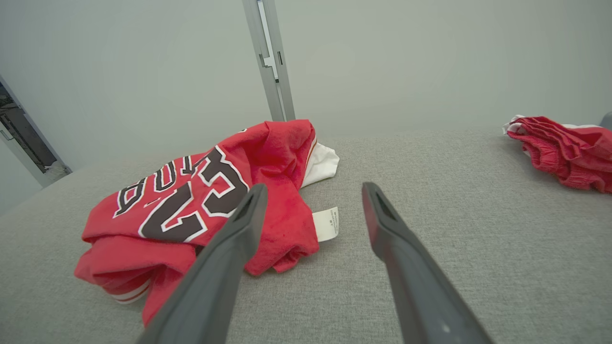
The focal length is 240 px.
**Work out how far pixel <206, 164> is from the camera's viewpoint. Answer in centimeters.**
20.5cm

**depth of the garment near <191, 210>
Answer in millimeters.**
188mm

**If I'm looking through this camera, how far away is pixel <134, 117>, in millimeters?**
821mm

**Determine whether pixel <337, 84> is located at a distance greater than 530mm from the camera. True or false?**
true

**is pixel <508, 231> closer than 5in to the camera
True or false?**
false

